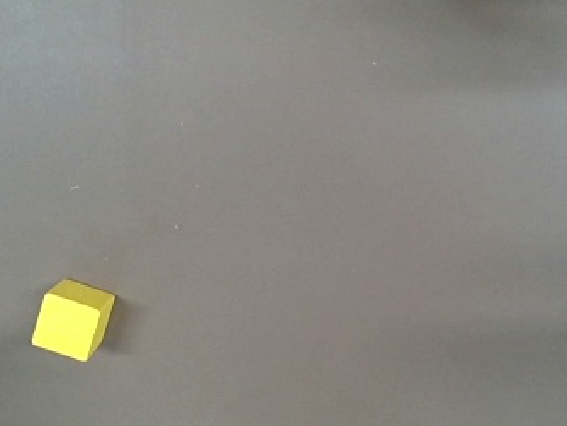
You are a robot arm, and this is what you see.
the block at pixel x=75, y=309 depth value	553mm
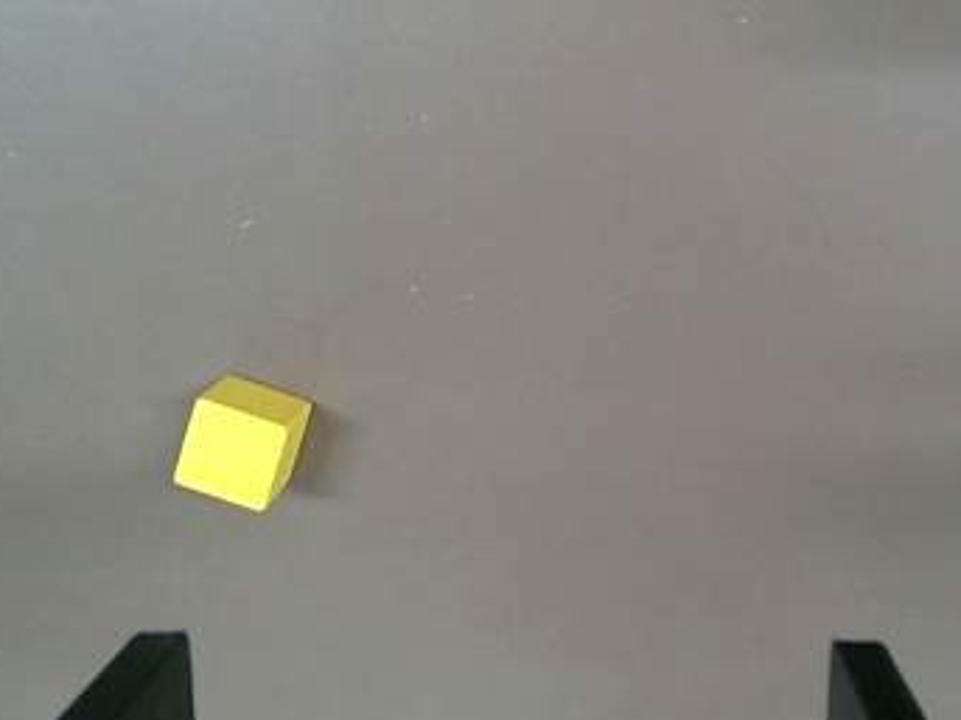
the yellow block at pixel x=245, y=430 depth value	552mm
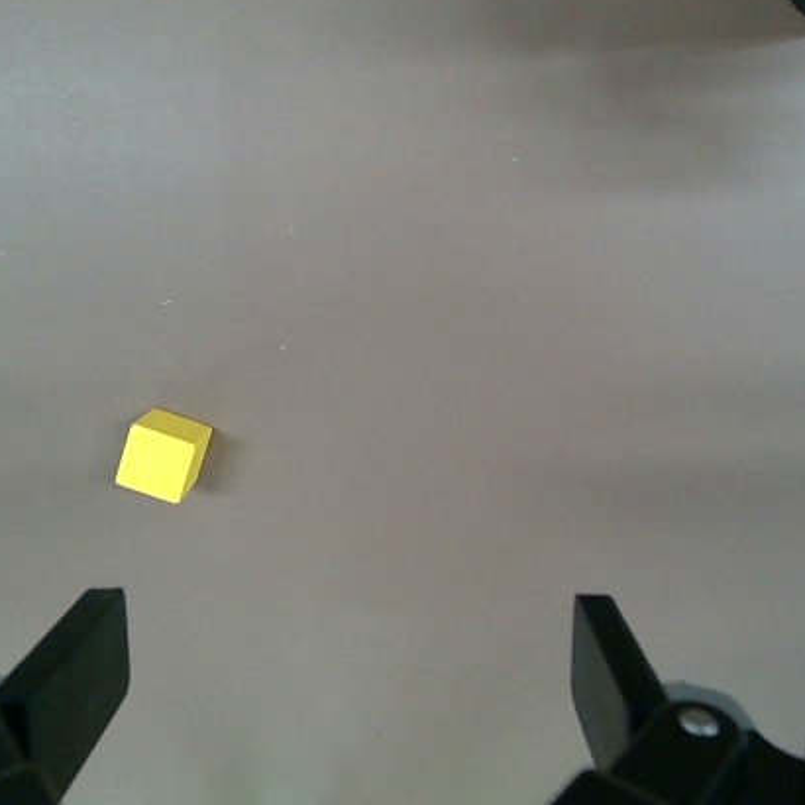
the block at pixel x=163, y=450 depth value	552mm
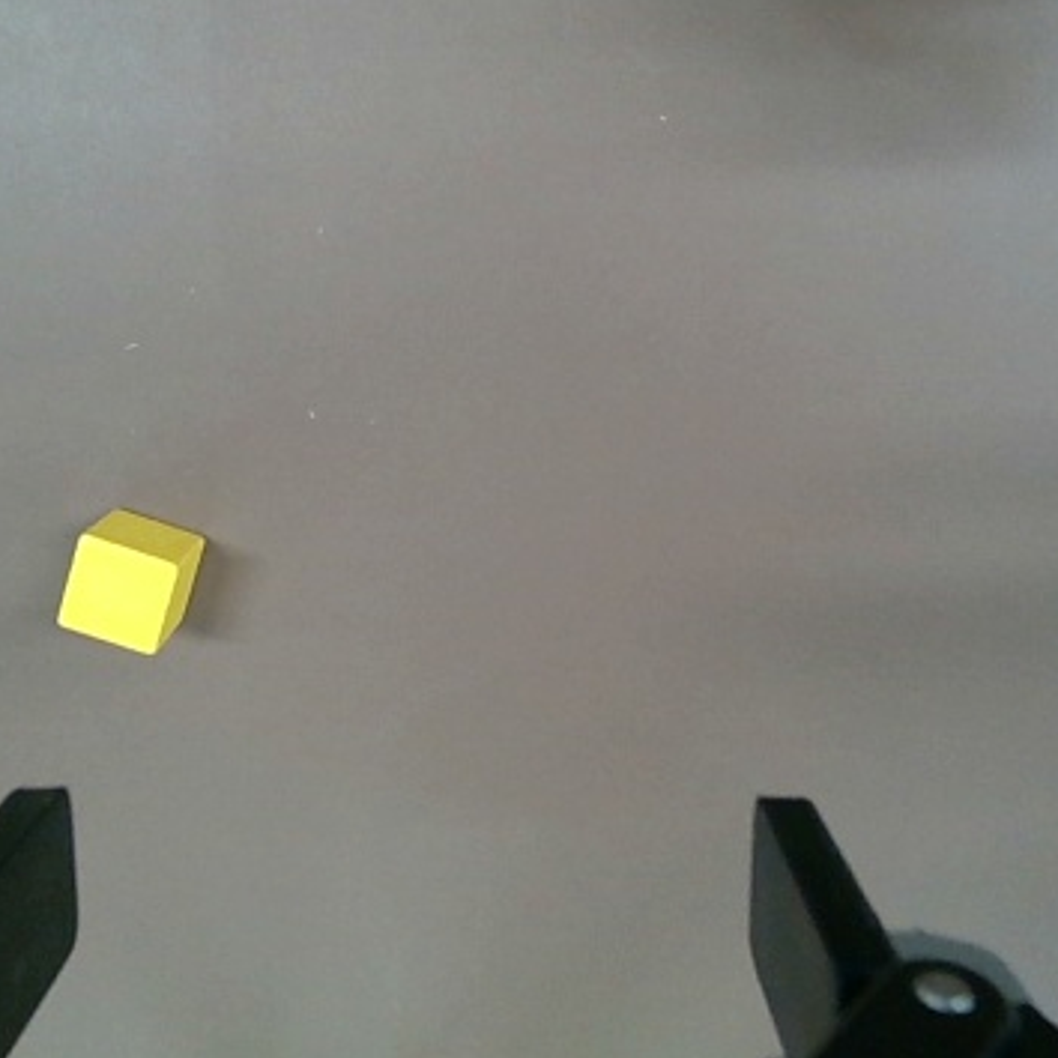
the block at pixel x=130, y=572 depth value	548mm
